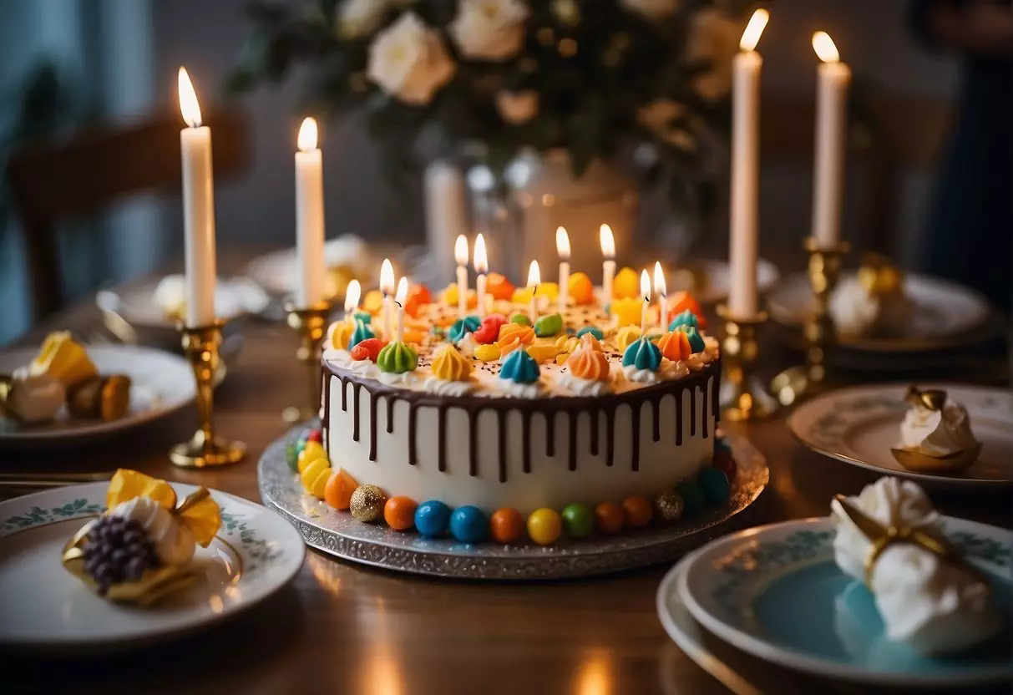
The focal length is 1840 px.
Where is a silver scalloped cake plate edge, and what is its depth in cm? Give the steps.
Pixel: (496, 555)
Edge pixels: (261, 498), (752, 522)
Apparent size = √((752 − 261)² + (522 − 498)²) = 492 px
Physical size ≈ 29.4 cm
Distance = focal length × physical size ÷ apparent size = 1840 × 29.4 ÷ 492 = 110.0 cm
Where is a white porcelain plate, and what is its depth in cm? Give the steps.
Pixel: (927, 322)
Edge pixels: (767, 303), (985, 319)
Apparent size = √((985 − 767)² + (319 − 303)²) = 219 px
Physical size ≈ 18.6 cm
Distance = focal length × physical size ÷ apparent size = 1840 × 18.6 ÷ 219 = 156.3 cm
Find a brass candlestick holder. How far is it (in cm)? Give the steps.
Pixel: (813, 325)
Edge pixels: (797, 400), (832, 246)
Apparent size = √((832 − 797)² + (400 − 246)²) = 158 px
Physical size ≈ 12.2 cm
Distance = focal length × physical size ÷ apparent size = 1840 × 12.2 ÷ 158 = 142.1 cm
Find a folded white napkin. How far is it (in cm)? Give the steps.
Pixel: (914, 574)
Edge pixels: (857, 496), (969, 646)
Apparent size = √((969 − 857)² + (646 − 496)²) = 187 px
Physical size ≈ 9.9 cm
Distance = focal length × physical size ÷ apparent size = 1840 × 9.9 ÷ 187 = 97.4 cm
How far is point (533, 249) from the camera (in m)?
1.54
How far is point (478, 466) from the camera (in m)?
1.11
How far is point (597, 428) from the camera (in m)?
1.11
